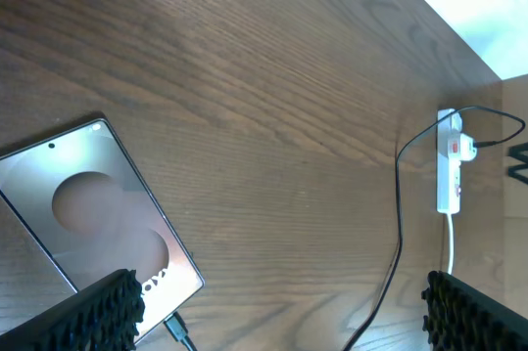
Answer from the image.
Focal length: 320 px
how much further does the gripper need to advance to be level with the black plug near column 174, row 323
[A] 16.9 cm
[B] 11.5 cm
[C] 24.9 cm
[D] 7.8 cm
B
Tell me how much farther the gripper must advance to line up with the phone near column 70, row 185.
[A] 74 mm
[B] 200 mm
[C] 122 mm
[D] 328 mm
C
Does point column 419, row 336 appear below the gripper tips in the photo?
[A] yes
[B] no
A
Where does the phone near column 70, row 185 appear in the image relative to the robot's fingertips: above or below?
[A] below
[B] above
B
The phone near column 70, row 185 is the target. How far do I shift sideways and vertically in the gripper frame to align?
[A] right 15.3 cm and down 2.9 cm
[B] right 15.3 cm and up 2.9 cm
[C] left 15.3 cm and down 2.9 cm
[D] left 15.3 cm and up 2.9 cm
C
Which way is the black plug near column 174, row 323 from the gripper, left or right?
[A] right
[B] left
B
